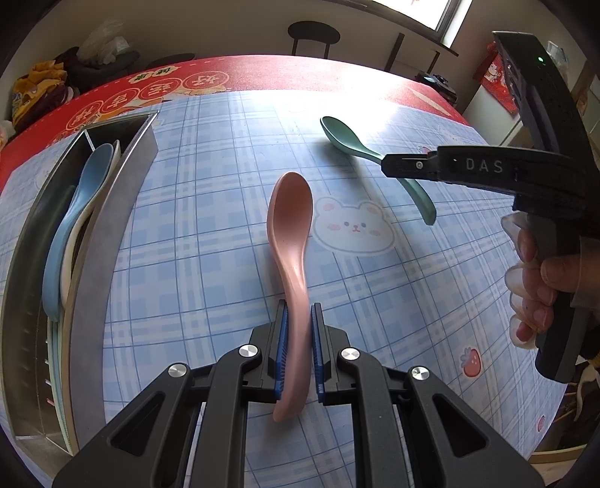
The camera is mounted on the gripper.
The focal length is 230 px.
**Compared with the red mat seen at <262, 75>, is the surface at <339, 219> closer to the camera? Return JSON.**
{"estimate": true}

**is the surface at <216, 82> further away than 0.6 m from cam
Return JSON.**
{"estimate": false}

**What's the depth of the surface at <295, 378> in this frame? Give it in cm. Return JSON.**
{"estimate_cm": 9.7}

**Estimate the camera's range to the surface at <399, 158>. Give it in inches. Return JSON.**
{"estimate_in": 5.9}

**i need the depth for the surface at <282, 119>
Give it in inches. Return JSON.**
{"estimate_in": 8.7}

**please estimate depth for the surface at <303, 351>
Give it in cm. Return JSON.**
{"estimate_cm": 10.4}

